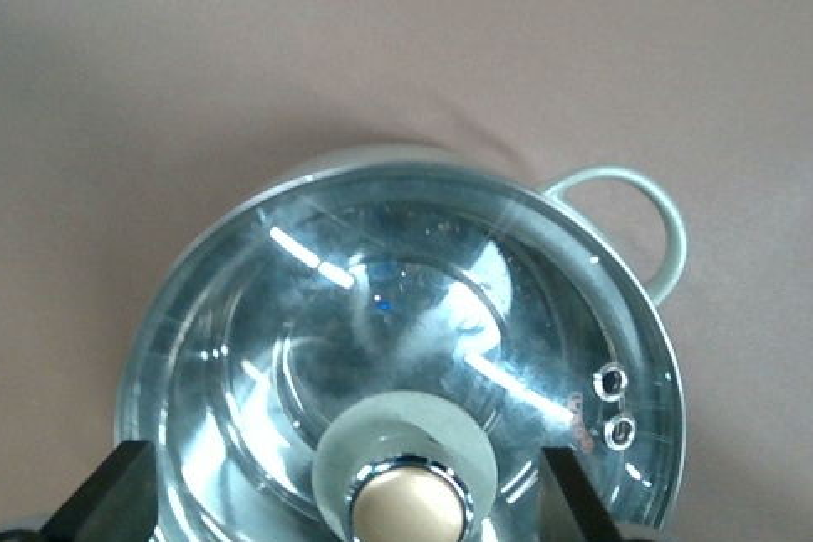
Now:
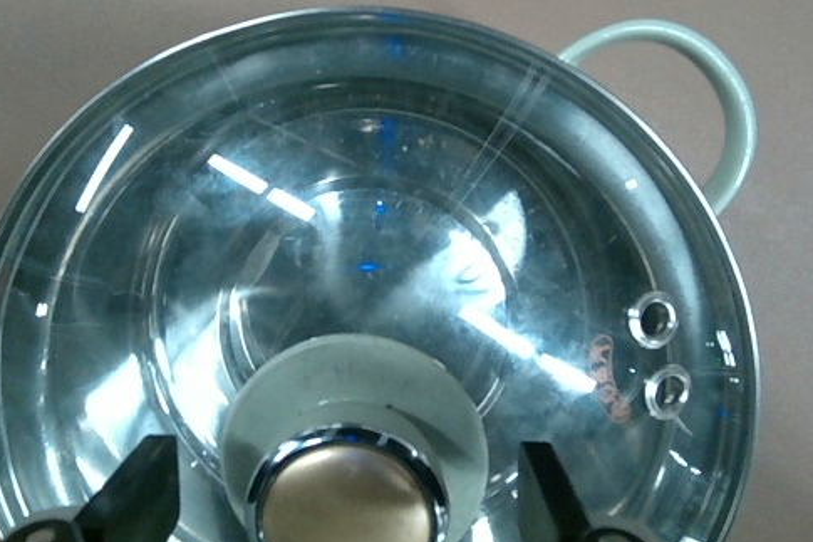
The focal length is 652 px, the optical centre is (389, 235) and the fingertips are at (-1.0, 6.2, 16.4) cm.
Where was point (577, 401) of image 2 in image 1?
[557, 436]
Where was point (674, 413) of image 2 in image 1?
[625, 445]
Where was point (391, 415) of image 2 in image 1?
[433, 446]
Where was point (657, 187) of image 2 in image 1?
[617, 286]
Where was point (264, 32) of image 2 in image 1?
[346, 175]
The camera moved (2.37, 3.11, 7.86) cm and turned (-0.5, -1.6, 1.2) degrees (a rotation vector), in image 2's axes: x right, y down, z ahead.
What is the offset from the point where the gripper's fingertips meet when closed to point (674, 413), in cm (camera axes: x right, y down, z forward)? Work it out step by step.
In image 1: (625, 445)
Lens distortion: small
Without the rotation = (625, 445) rotated by (0.5, 1.6, -1.2) degrees = (649, 436)
Parallax in x = 649 − 674 = -25 px
Pixels from centre = 649 − 389 = 260 px
Depth = (focal length × move right − pixels from centre × move ahead) / parallax = (652 × 2.37 − 260 × 7.86) / (-25) = (1545.24 − 2043.6) / (-25) = -498.36 / (-25) = 19.9 cm
Right of the camera = (x − centre x) × depth / focal length = (674 − 389) × 19.9 / 652 = 8.7 cm
Down from the camera = (y − centre y) × depth / focal length = (413 − 235) × 19.9 / 652 = 5.4 cm
Offset = (right, down, depth) − fingertips = (8.7, 5.4, 19.9) − (-1.0, 6.2, 16.4) = (9.7, -0.8, 3.5) cm
If I closed now, would that point be between the fingertips? no
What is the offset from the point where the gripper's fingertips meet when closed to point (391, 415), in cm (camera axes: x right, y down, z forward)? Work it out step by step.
In image 1: (433, 446)
Lens distortion: small
Without the rotation = (433, 446) rotated by (0.5, 1.6, -1.2) degrees = (456, 439)
Parallax in x = 456 − 391 = 65 px
Pixels from centre = 456 − 389 = 67 px
Depth = (focal length × move right − pixels from centre × move ahead) / parallax = (652 × 2.37 − 67 × 7.86) / 65 = (1545.24 − 526.62) / 65 = 1018.62 / 65 = 15.7 cm
Right of the camera = (x − centre x) × depth / focal length = (391 − 389) × 15.7 / 652 = 0.0 cm
Down from the camera = (y − centre y) × depth / focal length = (415 − 235) × 15.7 / 652 = 4.3 cm
Offset = (right, down, depth) − fingertips = (0.0, 4.3, 15.7) − (-1.0, 6.2, 16.4) = (1.0, -1.9, -0.7) cm
If I closed now, would that point be between the fingertips? no
